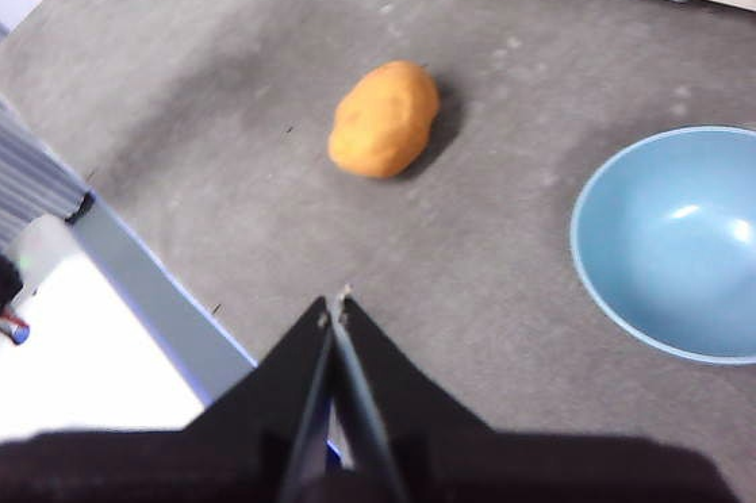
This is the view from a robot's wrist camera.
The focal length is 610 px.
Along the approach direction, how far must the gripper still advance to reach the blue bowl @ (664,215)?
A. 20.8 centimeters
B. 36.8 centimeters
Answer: A
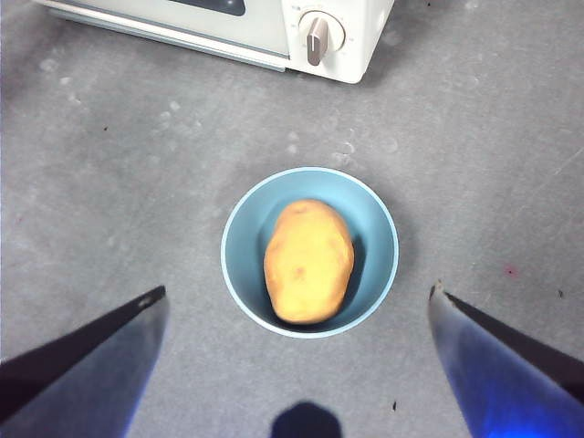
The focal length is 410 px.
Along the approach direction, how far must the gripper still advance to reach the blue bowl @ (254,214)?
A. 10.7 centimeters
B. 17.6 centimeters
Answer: B
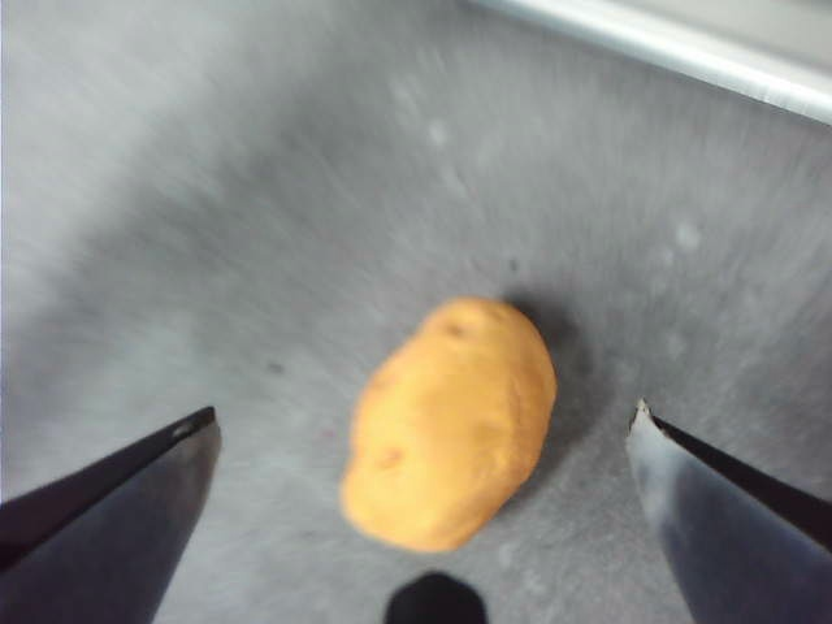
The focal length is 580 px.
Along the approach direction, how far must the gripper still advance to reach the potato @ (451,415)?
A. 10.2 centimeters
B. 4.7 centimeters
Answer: B
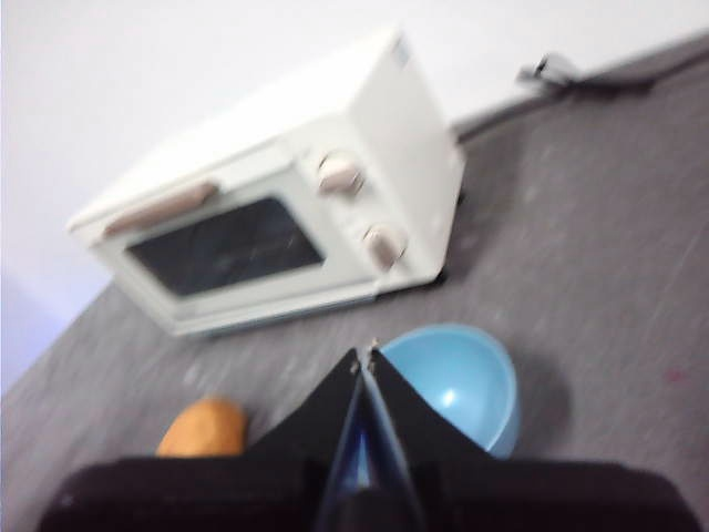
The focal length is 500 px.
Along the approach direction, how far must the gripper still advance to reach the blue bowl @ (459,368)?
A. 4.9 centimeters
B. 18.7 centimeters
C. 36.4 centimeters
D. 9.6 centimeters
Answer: B
